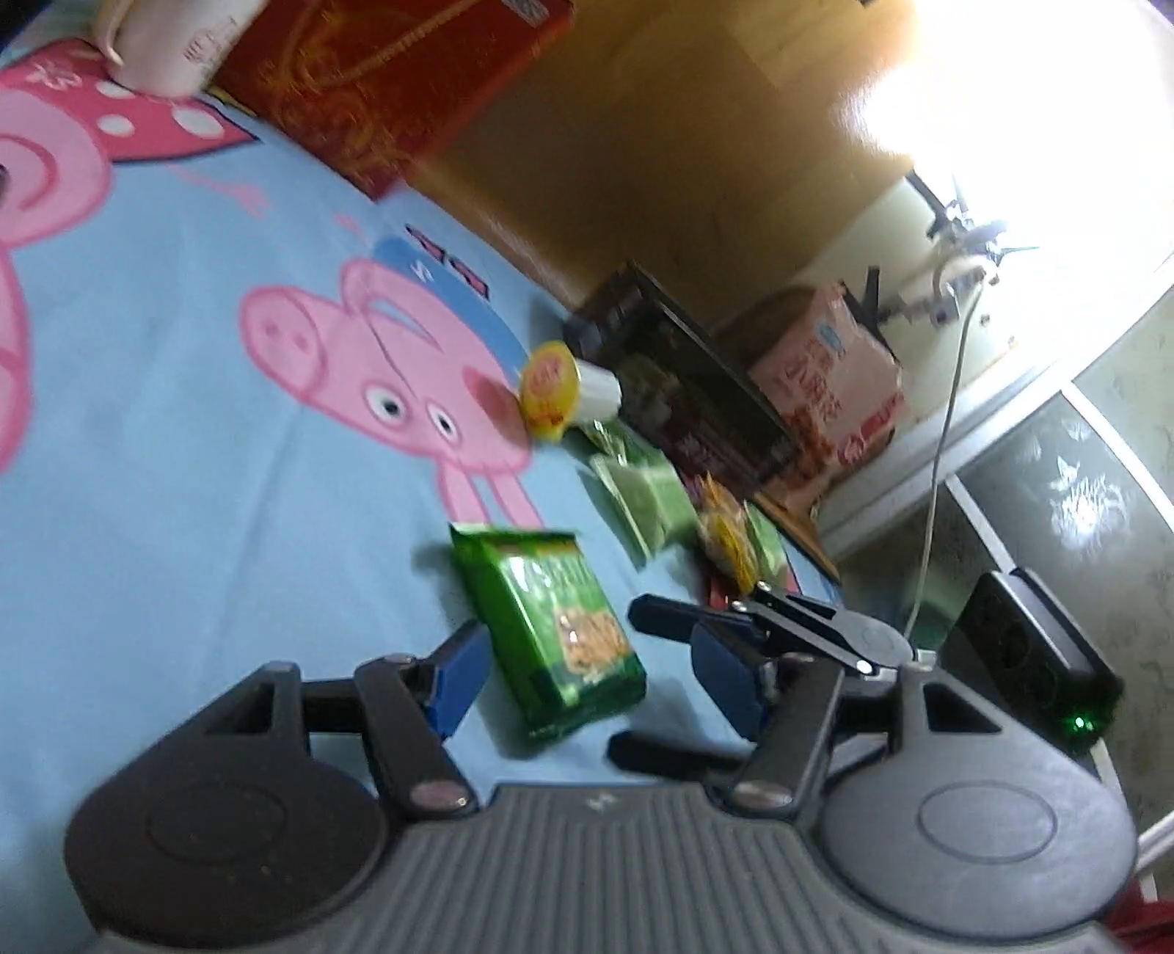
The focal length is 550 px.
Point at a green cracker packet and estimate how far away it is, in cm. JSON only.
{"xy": [559, 630], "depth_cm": 17.6}
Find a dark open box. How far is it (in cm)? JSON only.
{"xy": [690, 390], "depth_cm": 39.4}
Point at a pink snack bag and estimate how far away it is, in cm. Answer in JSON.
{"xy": [829, 383], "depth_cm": 56.8}
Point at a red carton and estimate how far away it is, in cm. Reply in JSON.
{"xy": [389, 81], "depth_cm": 25.9}
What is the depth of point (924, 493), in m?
0.758
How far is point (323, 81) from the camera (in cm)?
24.7
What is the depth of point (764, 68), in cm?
36.9
